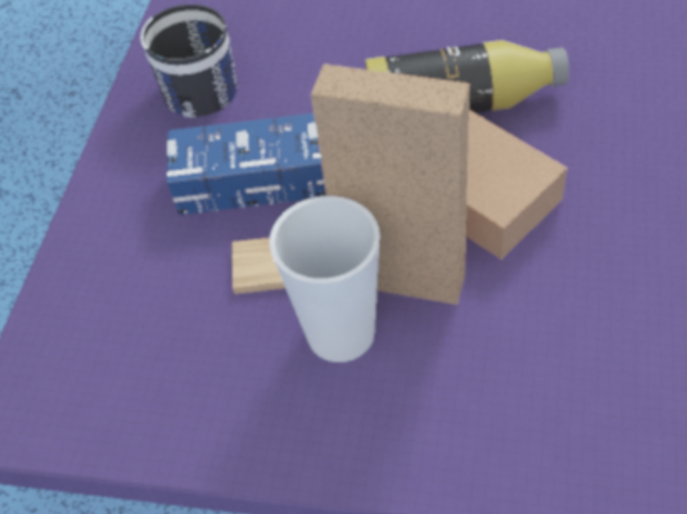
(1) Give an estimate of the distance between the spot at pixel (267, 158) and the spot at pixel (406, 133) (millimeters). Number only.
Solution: 199
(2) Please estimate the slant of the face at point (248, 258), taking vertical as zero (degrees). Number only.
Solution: 90
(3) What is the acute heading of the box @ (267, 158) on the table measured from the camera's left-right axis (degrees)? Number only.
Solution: 5
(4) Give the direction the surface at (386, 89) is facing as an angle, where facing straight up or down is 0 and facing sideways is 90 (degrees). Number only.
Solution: 0
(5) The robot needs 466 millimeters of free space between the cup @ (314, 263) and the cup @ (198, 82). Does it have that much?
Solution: No
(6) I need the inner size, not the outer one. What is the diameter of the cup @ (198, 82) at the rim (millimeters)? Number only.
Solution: 66
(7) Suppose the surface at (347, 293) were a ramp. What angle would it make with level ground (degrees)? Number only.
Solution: 85
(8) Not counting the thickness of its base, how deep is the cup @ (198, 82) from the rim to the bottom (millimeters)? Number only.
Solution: 61
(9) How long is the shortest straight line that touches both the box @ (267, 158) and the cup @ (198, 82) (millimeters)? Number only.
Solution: 51
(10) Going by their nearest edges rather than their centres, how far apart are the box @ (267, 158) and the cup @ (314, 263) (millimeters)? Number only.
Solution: 99
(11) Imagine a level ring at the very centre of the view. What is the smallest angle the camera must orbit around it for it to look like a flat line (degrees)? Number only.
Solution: 53
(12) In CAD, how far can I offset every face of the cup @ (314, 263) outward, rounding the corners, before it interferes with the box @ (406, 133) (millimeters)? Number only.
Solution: 7
